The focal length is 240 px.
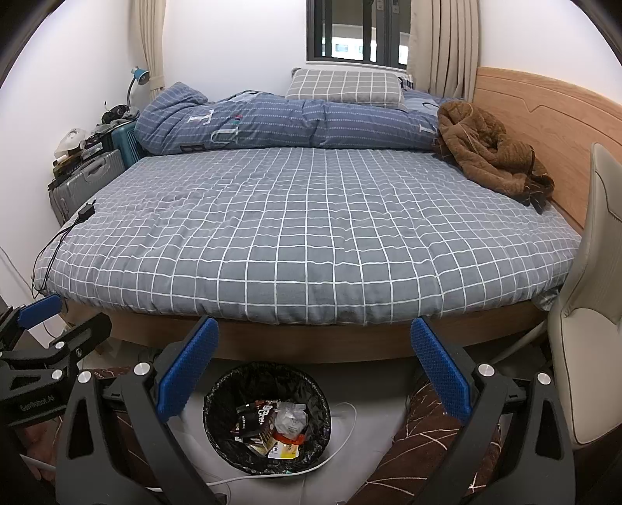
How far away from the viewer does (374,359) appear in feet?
1.697

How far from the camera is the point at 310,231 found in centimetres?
46.6

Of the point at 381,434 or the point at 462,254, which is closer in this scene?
the point at 462,254

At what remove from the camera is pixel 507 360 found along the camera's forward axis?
0.679 m

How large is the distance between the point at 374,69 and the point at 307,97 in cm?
53.7

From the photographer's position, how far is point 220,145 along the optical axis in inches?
39.53

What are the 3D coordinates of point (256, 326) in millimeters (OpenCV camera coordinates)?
(-111, 136, 419)

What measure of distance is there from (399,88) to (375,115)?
266 millimetres

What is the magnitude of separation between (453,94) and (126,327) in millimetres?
1972

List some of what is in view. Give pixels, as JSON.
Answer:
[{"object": "white cable", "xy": [334, 451]}, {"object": "chair", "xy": [595, 295]}]

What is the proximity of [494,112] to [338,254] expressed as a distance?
52.88 inches

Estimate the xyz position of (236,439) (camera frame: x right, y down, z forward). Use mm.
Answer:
(-200, 467, 441)

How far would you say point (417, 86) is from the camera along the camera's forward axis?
1.127m

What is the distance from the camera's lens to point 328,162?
0.849 m

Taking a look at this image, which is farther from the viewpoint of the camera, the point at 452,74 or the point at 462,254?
the point at 452,74

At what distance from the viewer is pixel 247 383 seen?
1.701 feet

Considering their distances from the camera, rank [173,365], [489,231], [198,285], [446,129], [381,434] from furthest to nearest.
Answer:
[446,129]
[381,434]
[489,231]
[198,285]
[173,365]

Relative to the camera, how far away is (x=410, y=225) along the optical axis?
1.642 feet
